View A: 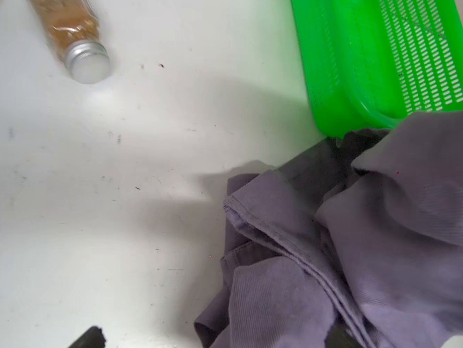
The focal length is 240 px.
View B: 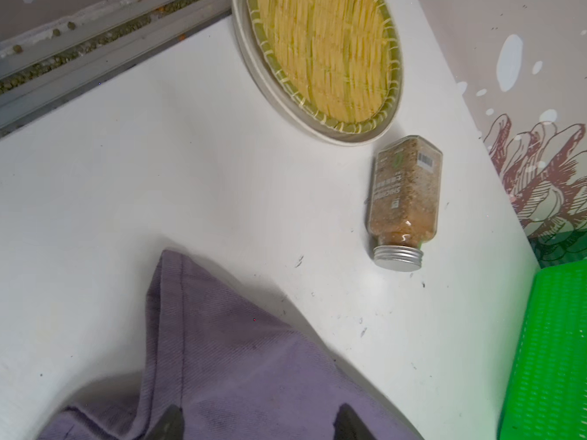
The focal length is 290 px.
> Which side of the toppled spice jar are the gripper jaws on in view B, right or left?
left
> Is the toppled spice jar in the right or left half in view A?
left
